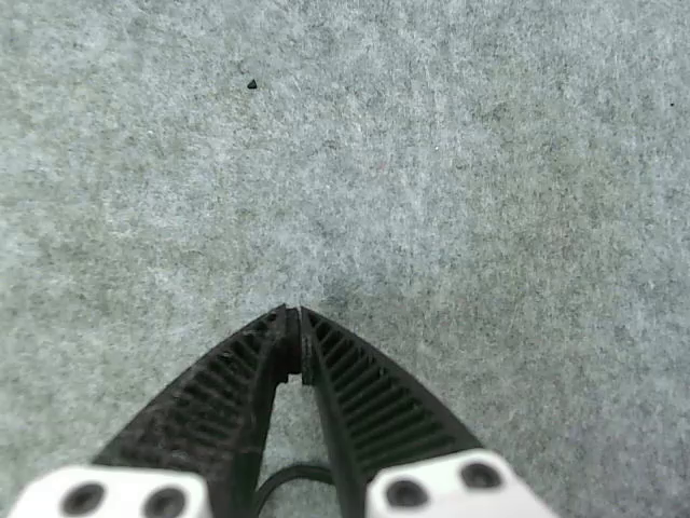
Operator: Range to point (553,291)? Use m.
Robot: I'd estimate 0.15 m.
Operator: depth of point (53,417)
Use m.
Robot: The camera is 0.13 m from point (53,417).
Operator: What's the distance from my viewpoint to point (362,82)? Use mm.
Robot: It's roughly 157 mm from the lens.
